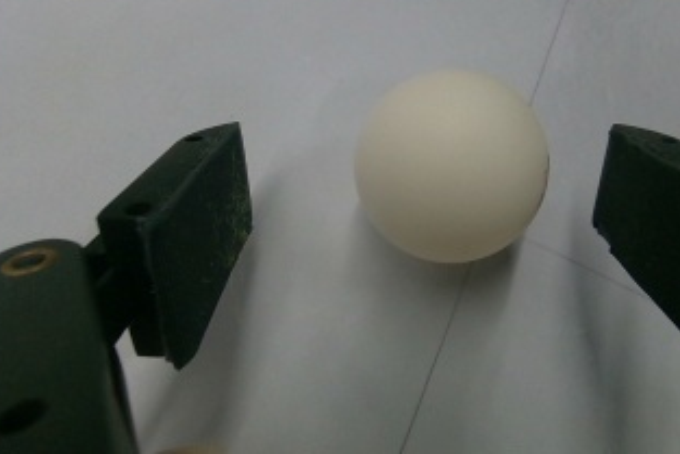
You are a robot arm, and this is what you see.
the ball grip opening: 1.4 in
